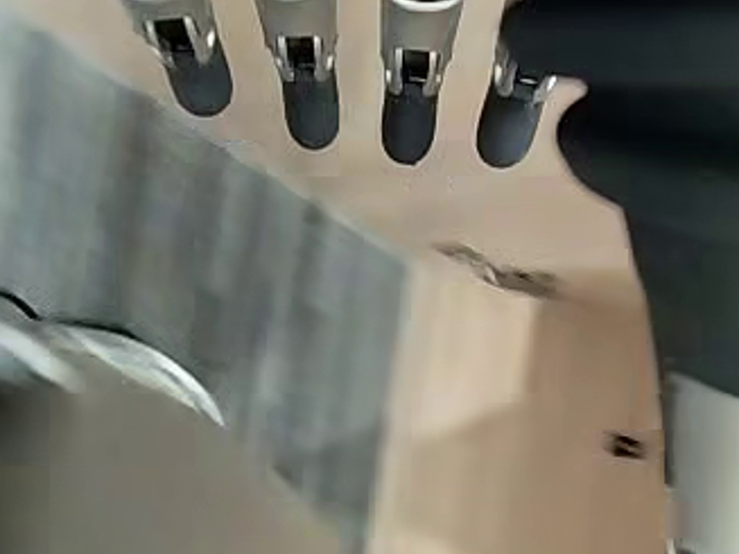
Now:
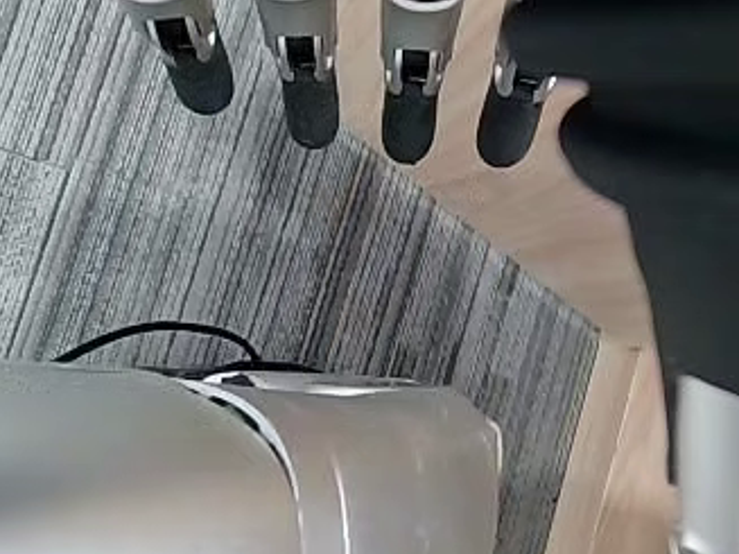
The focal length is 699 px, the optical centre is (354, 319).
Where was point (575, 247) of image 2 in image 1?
[342, 180]
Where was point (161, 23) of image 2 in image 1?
on the gripper
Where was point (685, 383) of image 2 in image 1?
on the gripper
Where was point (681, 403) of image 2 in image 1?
on the gripper
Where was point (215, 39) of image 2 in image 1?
on the gripper
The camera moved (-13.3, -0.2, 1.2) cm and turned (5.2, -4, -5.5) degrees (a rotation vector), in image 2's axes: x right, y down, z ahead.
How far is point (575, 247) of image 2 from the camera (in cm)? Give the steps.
Same point in image 1: (342, 180)
Lens distortion: small
Corrected for the turn = (342, 180) rotated by (-5.2, 4, 5.5) degrees = (401, 247)
Disparity in x = 401 - 575 = -174 px
Pixels from centre = 401 - 354 = 47 px
Depth = (focal length * move right - pixels from centre * move ahead) / disparity = (699 * (-13.3) - 47 * 1.2) / (-174) = (-9296.7 - 56.4) / (-174) = -9353.1 / (-174) = 53.8 cm
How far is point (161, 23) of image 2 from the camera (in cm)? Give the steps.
Same point in image 1: it moves with the camera, so can't triangulate
Estimated depth ~ 14.4 cm
